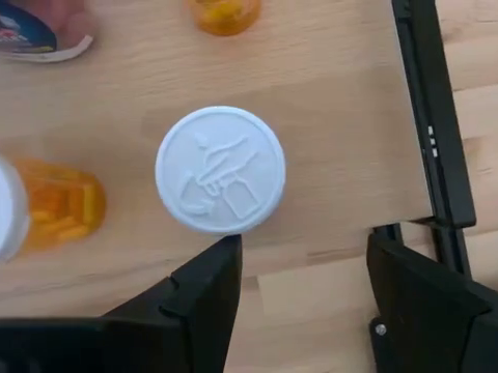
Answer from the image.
The real width of the white cap located at column 220, row 166 is roughly 0.038 m.
